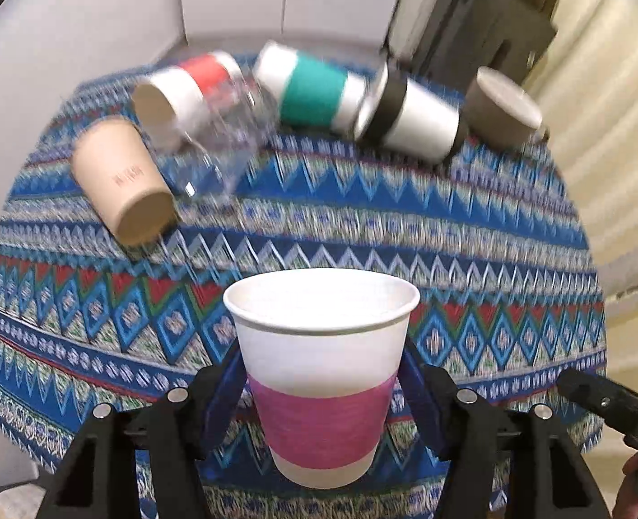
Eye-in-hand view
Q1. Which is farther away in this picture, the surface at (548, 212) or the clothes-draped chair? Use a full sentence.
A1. This image doesn't seem to have a clothes-draped chair in it.

Q2. In this picture, how far from the camera is the surface at (314, 144)? Use a full sentence.
A2. The z-distance from the camera to the surface at (314, 144) is 20.8 cm.

Q3. camera to the surface at (307, 289) distance pls
Use a full sentence.
A3. The estimated depth of the surface at (307, 289) from the camera is 11.3 cm.

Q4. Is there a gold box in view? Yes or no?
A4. no

Q5. Locate the red-banded cup and estimate the distance from the camera (cm).
A5. (187, 91), 15.6 cm

Q6. Locate a teal-banded cup and estimate the distance from the camera (cm).
A6. (314, 91), 18.6 cm

